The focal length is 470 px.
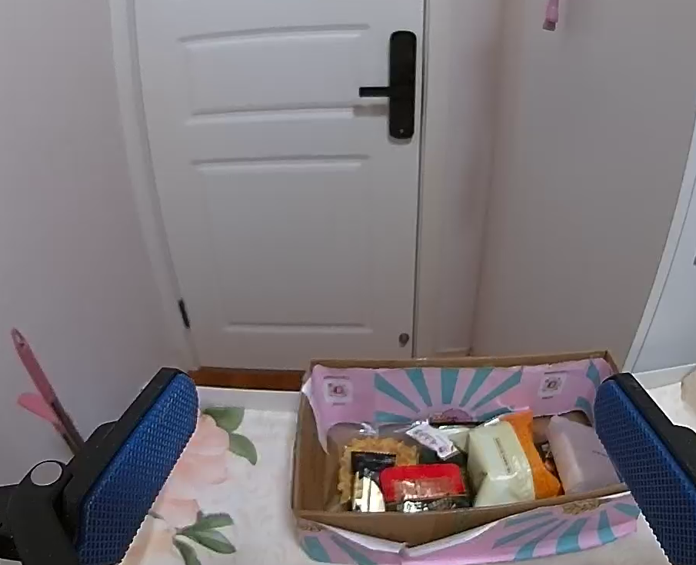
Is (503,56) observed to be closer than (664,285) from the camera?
No

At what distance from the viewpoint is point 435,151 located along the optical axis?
1174 mm

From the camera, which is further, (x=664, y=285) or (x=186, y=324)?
(x=186, y=324)

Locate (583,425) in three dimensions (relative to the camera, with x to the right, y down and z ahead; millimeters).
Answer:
(240, 155, 435)

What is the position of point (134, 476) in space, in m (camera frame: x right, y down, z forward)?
(-0.043, 0.039, 0.082)

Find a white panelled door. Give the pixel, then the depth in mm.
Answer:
[283, 93], 1111 mm

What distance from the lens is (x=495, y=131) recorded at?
1117 millimetres

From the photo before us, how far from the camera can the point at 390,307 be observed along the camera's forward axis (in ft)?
4.778

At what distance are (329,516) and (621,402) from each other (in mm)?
282

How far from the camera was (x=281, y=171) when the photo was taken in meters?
1.227

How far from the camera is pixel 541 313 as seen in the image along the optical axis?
85.4 cm

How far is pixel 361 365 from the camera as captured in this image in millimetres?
457

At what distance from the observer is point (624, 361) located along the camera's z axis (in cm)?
52.5

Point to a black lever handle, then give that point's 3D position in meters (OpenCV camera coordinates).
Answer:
[397,93], at (0.116, -0.460, 1.085)

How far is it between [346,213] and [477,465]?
95.7 cm

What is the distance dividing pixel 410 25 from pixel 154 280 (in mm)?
1049

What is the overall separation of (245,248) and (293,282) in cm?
17.6

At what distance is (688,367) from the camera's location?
0.485 m

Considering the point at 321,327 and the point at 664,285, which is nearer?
the point at 664,285
